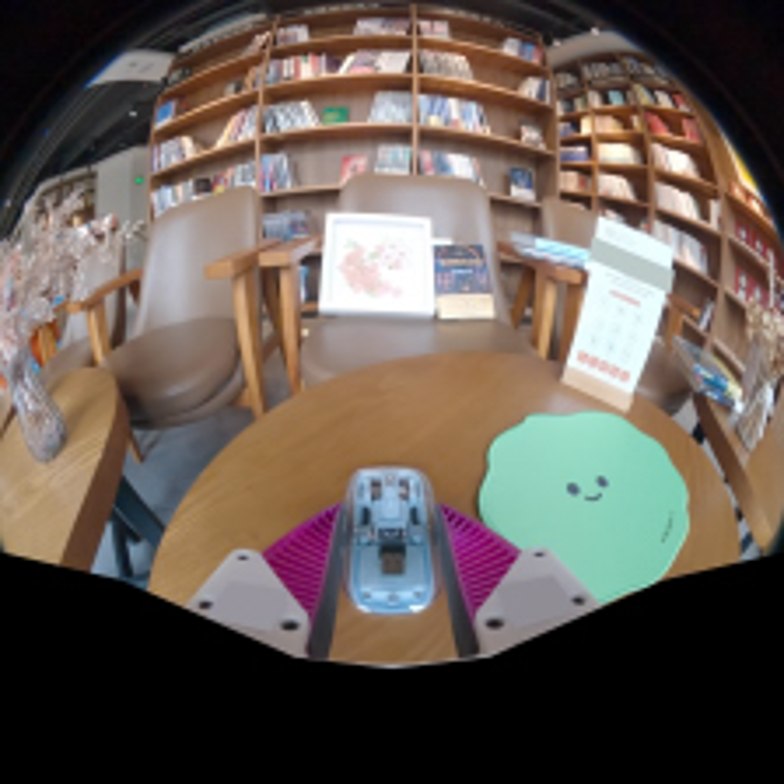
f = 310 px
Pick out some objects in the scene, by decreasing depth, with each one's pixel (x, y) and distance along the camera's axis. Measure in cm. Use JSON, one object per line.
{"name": "dark blue book", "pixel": [523, 180], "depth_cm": 144.6}
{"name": "brown leather chair", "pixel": [456, 208], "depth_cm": 78.6}
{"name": "dark blue book", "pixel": [460, 271], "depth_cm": 76.7}
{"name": "white framed picture", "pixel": [372, 264], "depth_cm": 75.8}
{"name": "brown leather chair", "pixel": [194, 351], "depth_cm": 60.9}
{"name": "white desk calendar", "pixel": [628, 267], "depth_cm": 24.7}
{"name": "green mouse pad", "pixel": [596, 491], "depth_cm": 21.3}

